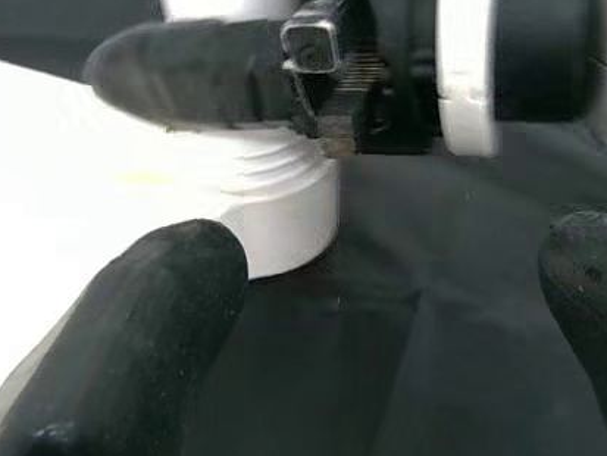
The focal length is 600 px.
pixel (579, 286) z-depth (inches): 3.3
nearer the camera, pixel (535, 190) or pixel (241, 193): pixel (241, 193)
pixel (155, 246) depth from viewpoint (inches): 3.2
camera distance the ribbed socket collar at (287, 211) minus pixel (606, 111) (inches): 2.4
